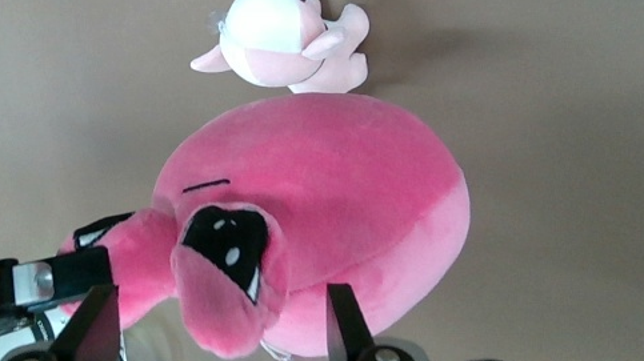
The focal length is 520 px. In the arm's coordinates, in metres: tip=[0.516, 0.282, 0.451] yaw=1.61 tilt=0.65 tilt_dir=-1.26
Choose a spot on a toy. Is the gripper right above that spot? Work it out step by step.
Toy: pixel (334, 195)
Going straight down, the gripper lands at: (279, 257)
Offset right in the picture ≈ 0.005 m
Offset up in the picture ≈ 0.013 m
Picture right, in the arm's axes = (cos(yaw), sin(yaw)) = (cos(1.61), sin(1.61)) = (-0.039, 0.999)
Picture up, in the arm's axes = (-sin(yaw), cos(yaw)) = (-0.999, -0.039)
Move = offset right * picture right + offset up * picture up = 0.005 * (-0.039, 0.999) + 0.013 * (-0.999, -0.039) = (-0.013, 0.004) m
Goal = tip + move = (0.516, 0.282) + (-0.013, 0.004) = (0.503, 0.286) m
Distance to move = sqrt((-0.013)^2 + 0.004^2) = 0.014 m
Lined up (within 0.02 m)? 0.014 < 0.02, so yes
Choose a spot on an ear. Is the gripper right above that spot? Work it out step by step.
Ear: pixel (218, 307)
Going straight down, the gripper lands at: (279, 257)
Offset right in the picture ≈ -0.013 m
Offset up in the picture ≈ -0.014 m
Picture right, in the arm's axes = (cos(yaw), sin(yaw)) = (cos(1.61), sin(1.61)) = (-0.039, 0.999)
Picture up, in the arm's axes = (-sin(yaw), cos(yaw)) = (-0.999, -0.039)
Move = offset right * picture right + offset up * picture up = -0.013 * (-0.039, 0.999) + (-0.014) * (-0.999, -0.039) = (0.014, -0.012) m
Goal = tip + move = (0.516, 0.282) + (0.014, -0.012) = (0.530, 0.270) m
Distance to move = sqrt(0.014^2 + (-0.012)^2) = 0.018 m
Lined up (within 0.02 m)? 0.018 < 0.02, so yes
